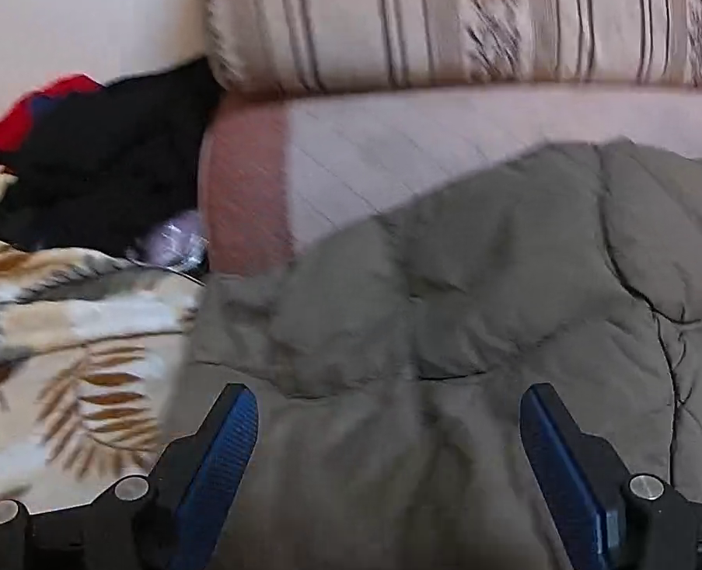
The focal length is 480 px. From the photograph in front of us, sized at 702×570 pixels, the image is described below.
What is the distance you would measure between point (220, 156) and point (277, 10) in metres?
0.154

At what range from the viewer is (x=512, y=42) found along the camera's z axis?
38.7 centimetres

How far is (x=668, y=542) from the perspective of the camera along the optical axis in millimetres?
54

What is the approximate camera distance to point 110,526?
66 millimetres

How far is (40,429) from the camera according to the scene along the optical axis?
33.5 centimetres

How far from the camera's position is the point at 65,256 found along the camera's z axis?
0.449 meters

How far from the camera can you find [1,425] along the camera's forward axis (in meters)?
0.334

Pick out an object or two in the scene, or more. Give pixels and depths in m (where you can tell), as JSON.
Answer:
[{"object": "pink mattress", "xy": [472, 137], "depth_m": 0.405}, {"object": "leaf-patterned blanket", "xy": [5, 370], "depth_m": 0.379}, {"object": "grey-olive quilted jacket", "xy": [550, 292]}]

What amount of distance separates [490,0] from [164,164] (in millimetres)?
383

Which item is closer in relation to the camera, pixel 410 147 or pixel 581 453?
pixel 581 453

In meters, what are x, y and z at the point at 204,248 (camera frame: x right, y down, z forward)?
(-0.157, -0.038, 0.498)

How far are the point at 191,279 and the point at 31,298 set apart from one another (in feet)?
0.610

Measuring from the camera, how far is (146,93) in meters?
0.531

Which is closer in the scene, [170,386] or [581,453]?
[581,453]

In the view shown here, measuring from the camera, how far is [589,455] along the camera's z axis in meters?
0.076

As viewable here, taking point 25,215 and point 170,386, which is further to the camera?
point 25,215

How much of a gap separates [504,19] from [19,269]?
22.48 inches

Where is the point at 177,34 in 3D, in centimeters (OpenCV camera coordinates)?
(-25.0, -34.6, 57.5)
